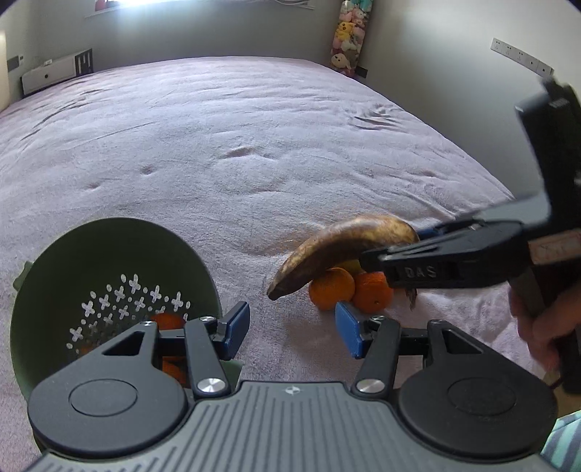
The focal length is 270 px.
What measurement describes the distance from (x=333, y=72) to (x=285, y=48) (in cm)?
104.4

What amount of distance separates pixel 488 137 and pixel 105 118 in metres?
1.872

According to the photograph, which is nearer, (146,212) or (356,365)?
(356,365)

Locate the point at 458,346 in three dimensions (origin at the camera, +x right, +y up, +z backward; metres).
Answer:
(0.059, -0.037, -0.078)

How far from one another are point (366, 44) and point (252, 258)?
253.0 centimetres

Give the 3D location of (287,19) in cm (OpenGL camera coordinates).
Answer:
(-3.6, 186.5, -169.8)

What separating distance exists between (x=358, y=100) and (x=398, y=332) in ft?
3.275

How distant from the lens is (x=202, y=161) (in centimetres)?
44.5

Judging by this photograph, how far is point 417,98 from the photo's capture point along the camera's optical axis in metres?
1.670

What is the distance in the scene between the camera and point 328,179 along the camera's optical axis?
45.2 centimetres

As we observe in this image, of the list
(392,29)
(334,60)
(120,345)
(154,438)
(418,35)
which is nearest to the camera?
(154,438)

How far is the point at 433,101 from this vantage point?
154.4cm

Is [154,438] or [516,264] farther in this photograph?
[516,264]

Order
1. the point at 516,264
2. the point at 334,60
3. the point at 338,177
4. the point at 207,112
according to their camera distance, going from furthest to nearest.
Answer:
the point at 334,60
the point at 207,112
the point at 338,177
the point at 516,264

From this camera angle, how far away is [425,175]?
1.792 ft

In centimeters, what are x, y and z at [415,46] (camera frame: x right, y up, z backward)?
(93.1, 147.7, -148.3)

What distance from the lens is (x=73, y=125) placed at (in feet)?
1.712

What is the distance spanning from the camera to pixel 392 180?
48.8 centimetres

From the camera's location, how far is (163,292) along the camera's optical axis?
256mm

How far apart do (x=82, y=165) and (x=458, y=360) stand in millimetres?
605

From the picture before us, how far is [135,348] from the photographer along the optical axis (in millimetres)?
81

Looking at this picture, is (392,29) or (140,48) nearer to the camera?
(140,48)

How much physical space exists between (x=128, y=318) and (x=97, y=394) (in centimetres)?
22.7
